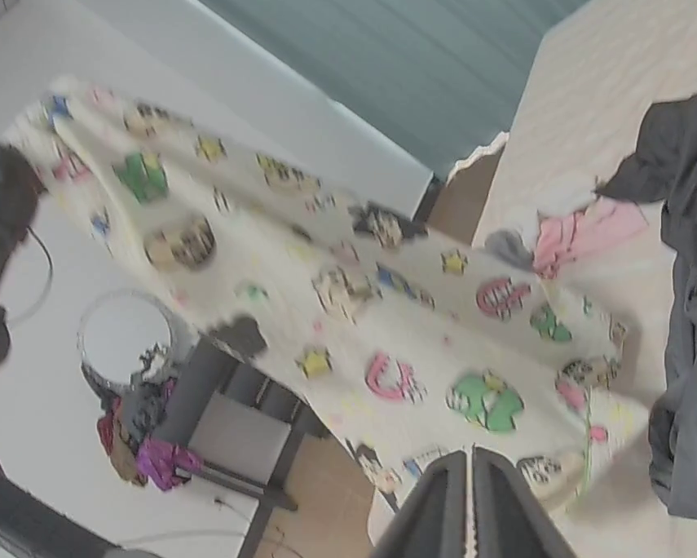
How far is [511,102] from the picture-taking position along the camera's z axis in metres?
1.818

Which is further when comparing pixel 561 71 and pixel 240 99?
pixel 240 99

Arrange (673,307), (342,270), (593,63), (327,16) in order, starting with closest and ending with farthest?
(342,270)
(673,307)
(593,63)
(327,16)

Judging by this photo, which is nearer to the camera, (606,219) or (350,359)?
(350,359)

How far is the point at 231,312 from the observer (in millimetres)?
285

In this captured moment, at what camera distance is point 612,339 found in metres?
0.358

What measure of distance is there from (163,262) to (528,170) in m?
0.736

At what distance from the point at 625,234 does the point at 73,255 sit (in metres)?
2.379

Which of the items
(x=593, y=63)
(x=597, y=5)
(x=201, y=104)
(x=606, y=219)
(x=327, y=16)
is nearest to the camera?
(x=606, y=219)

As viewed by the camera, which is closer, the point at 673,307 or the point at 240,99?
the point at 673,307

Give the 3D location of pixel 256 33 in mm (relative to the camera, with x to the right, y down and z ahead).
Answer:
(-561, -1312, 2127)

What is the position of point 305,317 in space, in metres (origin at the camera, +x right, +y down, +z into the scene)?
(-0.029, 0.025, 0.284)

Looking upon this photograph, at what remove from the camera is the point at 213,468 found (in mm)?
2067

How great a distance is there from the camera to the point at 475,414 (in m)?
0.237

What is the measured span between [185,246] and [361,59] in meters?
2.024

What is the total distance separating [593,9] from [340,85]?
5.019 feet

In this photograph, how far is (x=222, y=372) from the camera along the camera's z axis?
1.925 meters

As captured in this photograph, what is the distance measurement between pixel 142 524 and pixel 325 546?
3.143 ft

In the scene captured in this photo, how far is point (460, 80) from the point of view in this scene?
6.047ft

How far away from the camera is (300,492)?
2.052 meters

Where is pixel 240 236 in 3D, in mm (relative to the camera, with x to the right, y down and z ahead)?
(-72, -27, 284)

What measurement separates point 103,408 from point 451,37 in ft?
7.682

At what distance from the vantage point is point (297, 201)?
0.325 metres
